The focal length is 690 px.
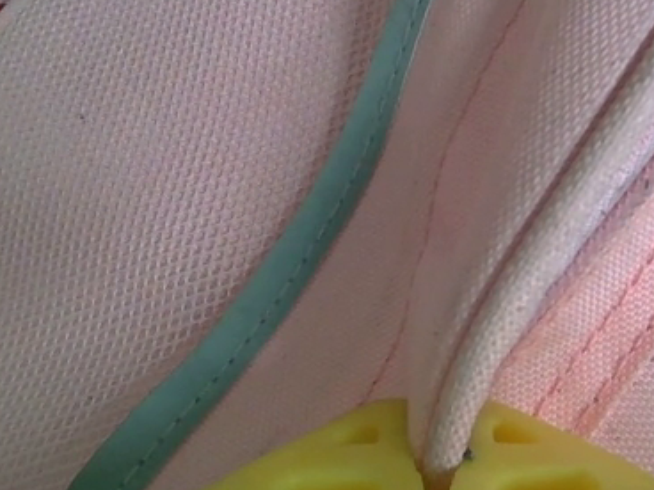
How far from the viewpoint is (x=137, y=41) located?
4.92 inches

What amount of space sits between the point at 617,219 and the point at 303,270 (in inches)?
2.02

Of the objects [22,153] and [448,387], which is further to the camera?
[22,153]

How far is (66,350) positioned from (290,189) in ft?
0.140

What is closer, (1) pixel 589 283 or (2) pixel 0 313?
(1) pixel 589 283

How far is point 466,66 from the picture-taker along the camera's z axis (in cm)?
9.9

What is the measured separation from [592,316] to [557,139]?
0.088 feet

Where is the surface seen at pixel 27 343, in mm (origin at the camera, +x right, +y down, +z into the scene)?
(-46, 15, 116)

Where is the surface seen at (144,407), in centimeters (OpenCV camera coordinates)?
(-2.7, 2.4, 11.0)

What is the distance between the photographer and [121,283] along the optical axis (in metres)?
0.116

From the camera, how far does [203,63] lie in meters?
0.123

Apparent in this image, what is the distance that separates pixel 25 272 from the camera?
11.8 centimetres

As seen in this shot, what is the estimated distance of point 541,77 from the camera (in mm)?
81

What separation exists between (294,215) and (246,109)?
21 mm

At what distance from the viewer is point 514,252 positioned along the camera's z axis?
0.076 metres

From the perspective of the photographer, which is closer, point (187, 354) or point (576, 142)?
point (576, 142)

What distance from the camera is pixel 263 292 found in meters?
0.115
